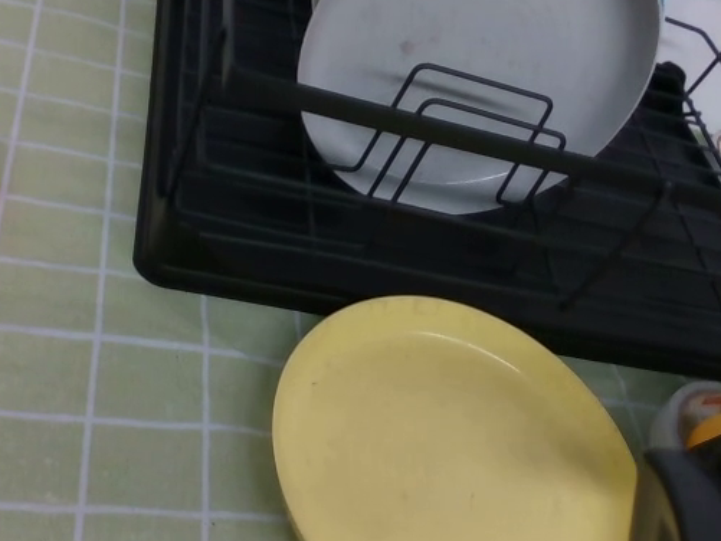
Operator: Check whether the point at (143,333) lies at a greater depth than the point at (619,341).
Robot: no
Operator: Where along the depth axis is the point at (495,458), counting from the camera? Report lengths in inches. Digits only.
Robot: 18.2
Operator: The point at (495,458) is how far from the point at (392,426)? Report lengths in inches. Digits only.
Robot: 2.3
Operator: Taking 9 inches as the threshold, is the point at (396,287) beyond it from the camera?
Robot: yes
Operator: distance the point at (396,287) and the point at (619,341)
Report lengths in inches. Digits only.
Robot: 5.9
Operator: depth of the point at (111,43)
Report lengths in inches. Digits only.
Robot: 23.5
